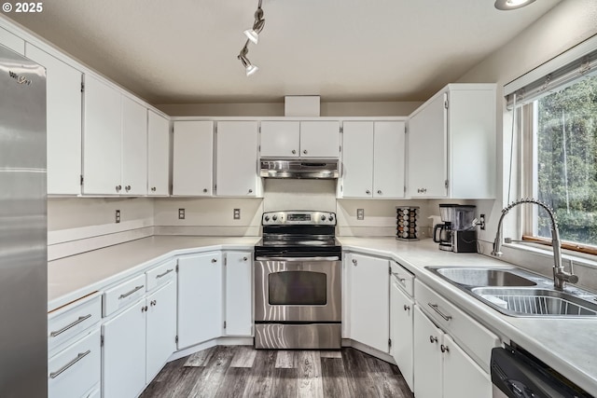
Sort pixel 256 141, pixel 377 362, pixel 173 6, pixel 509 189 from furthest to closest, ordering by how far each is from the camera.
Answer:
pixel 256 141, pixel 377 362, pixel 509 189, pixel 173 6

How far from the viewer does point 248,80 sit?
8.36 feet

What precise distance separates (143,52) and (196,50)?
394 mm

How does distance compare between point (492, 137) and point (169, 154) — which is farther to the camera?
point (169, 154)

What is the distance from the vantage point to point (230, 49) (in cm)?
201

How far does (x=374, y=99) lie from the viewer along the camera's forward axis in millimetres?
3031

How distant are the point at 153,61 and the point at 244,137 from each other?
970 millimetres

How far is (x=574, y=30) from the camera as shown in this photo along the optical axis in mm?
1438

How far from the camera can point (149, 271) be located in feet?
6.32

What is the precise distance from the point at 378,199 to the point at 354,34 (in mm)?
1761

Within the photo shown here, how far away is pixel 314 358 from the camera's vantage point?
241 cm

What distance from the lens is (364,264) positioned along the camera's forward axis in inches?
96.0

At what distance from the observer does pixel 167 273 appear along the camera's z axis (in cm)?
216

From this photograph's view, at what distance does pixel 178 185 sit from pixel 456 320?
255 cm

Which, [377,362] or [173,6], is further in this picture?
[377,362]

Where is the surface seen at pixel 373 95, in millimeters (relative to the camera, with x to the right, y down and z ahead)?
(764, -1053, 2918)

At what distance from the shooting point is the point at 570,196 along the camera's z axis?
60.6 inches

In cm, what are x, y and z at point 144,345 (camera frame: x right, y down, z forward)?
(-101, 96, 188)

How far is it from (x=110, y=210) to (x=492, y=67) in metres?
3.24

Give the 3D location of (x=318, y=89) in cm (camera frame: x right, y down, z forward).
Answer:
(19, -105, 276)

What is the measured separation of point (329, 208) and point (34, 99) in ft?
8.45

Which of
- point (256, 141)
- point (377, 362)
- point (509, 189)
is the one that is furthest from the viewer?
point (256, 141)

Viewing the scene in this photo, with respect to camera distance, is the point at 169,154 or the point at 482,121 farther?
the point at 169,154
